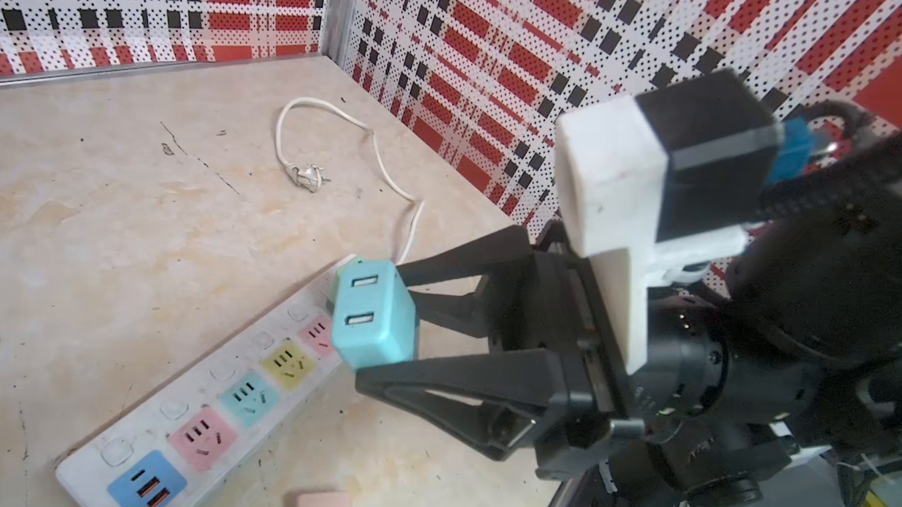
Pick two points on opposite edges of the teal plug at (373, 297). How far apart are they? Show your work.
True size ≈ 4.3 cm
Edge pixels: (372, 260), (375, 366)
Size in the image = √((375 − 372)² + (366 − 260)²) = 106 px
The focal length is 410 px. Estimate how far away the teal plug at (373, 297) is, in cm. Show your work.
Distance = focal length × true size ÷ size in the image = 410 × 4.3 ÷ 106 = 16.6 cm
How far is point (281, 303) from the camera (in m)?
0.416
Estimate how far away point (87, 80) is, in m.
0.510
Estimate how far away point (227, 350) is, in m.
0.336
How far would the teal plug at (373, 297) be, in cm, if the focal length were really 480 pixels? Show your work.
Distance = focal length × true size ÷ size in the image = 480 × 4.3 ÷ 106 = 19.5 cm
